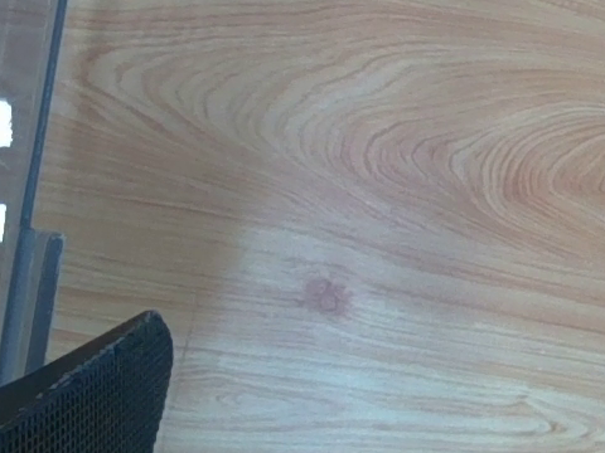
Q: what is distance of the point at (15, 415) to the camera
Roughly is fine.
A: 10 cm
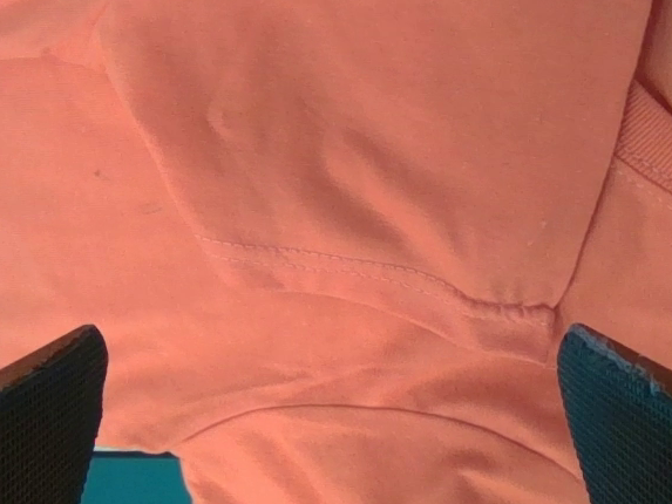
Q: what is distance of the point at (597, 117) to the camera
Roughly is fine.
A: 21 cm
